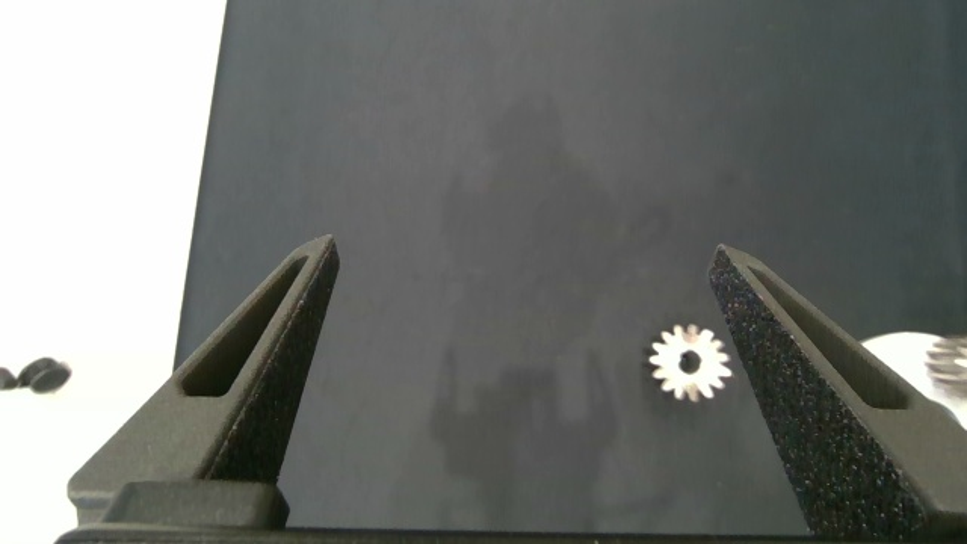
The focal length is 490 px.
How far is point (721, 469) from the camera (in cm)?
34.7
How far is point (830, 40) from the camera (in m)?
0.397
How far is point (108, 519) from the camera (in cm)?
5.7
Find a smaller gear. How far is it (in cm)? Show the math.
Position in the image: (689, 357)
Opposite edges: (663, 389), (714, 338)
Span in pixels = √((714 − 663)² + (389 − 338)²) = 72 px
Physical span ≈ 5.4 cm
Depth = focal length × physical span ÷ span in pixels = 490 × 5.4 ÷ 72 = 36.8 cm
